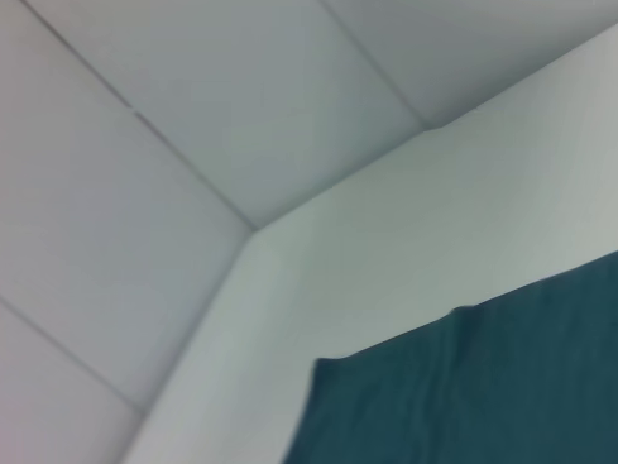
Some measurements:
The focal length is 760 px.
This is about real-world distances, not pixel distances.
How far is the point at <196, 350> located from the point at <86, 82>? Answer: Approximately 15.7 inches.
Is the shirt located at <515, 426> more remote from the camera than the point at <86, 82>? (yes/no) Answer: No
Estimate the distance between the camera and the point at <95, 320>. Answer: 39.7 inches.
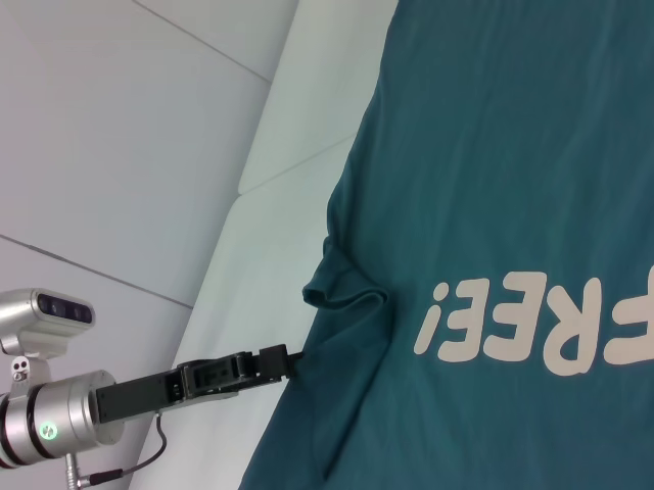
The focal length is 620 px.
How far is the point at <224, 127> located from the bunched ridge located at <347, 296>? Answer: Approximately 20.9 inches.
Is the bunched ridge located at <347, 296> more remote from the camera than the point at <419, 475>? (yes/no) Answer: Yes
Estimate the distance between the camera and the point at <218, 116>. Answer: 36.5 inches.
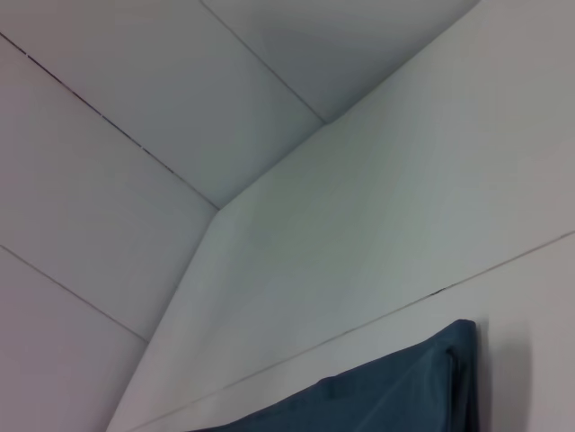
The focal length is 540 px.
How far is the shirt located at <396, 391> located from the point at <111, 119>? Answer: Approximately 34.5 inches.
Is the point at <111, 119> more remote from the camera than the shirt located at <396, 391>? (yes/no) Answer: Yes
Estimate the distance between the camera and the point at <298, 193>. Answer: 35.9 inches.
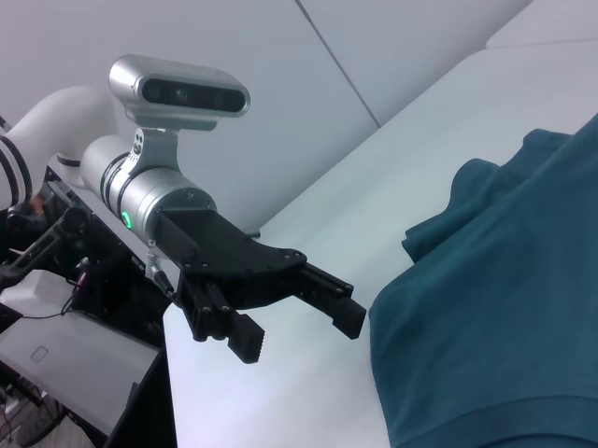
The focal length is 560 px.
How far is the shirt located at <505, 318> located from the point at <541, 404>? Answer: Approximately 2.8 inches.
Is the shirt located at <505, 318> more remote from the camera than the point at <8, 428>? (yes/no) Answer: No
Estimate the distance between the camera and the point at <541, 404>. Answer: 12.3 inches.
